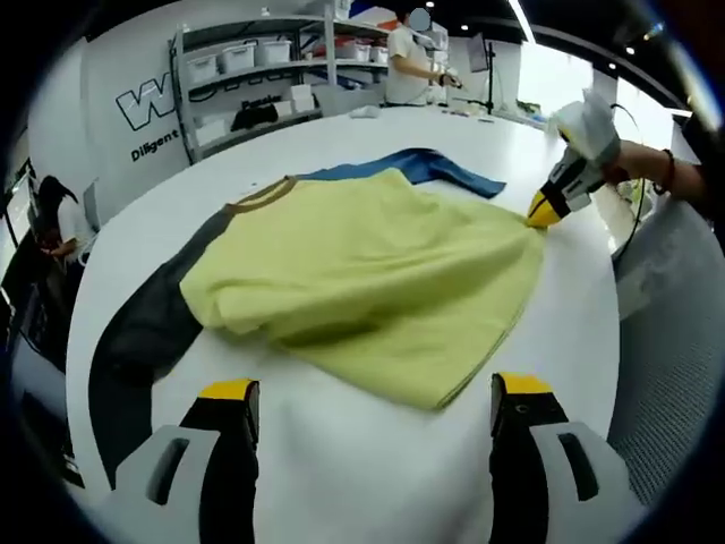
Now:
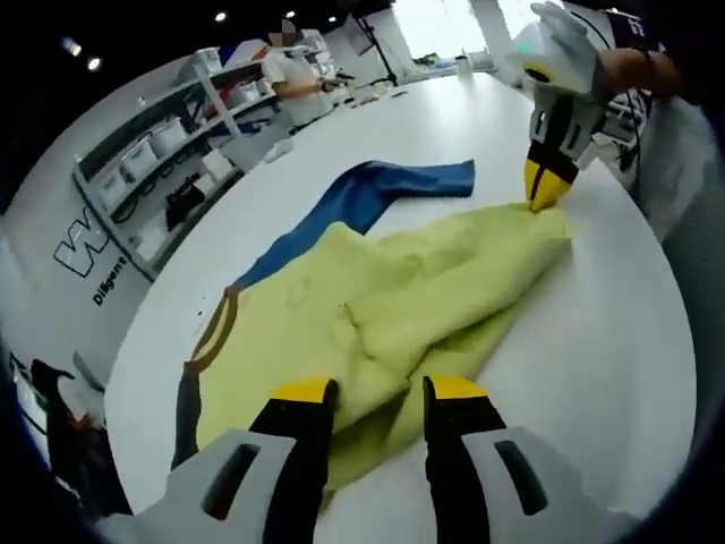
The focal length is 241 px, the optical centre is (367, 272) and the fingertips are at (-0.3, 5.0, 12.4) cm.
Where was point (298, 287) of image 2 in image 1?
[347, 195]
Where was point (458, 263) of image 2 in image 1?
[463, 225]
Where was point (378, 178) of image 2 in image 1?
[434, 161]
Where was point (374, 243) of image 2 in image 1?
[418, 191]
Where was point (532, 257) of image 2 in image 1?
[512, 249]
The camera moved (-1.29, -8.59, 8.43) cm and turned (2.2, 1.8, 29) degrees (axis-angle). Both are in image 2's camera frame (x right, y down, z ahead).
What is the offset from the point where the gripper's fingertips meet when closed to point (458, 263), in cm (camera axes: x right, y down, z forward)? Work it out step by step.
Same point in image 1: (463, 225)
Lens distortion: too large to triangulate
Depth ≈ 18.0 cm
Right of the camera ≈ 7.1 cm
Down from the camera ≈ -0.7 cm
From the fingertips = (right, down, depth) - fingertips = (7.1, -0.7, 18.0) - (-0.3, 5.0, 12.4) = (7.4, -5.7, 5.6) cm
Would closing now pinch that exact spot? no
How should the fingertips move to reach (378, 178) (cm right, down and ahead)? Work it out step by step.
Same point in image 1: (434, 161)
Lens distortion: too large to triangulate
Depth ≈ 31.0 cm
Right of the camera ≈ 1.5 cm
Down from the camera ≈ -12.8 cm
From the fingertips = (right, down, depth) - fingertips = (1.5, -12.8, 31.0) - (-0.3, 5.0, 12.4) = (1.8, -17.8, 18.6) cm
Would closing now pinch that exact spot? no
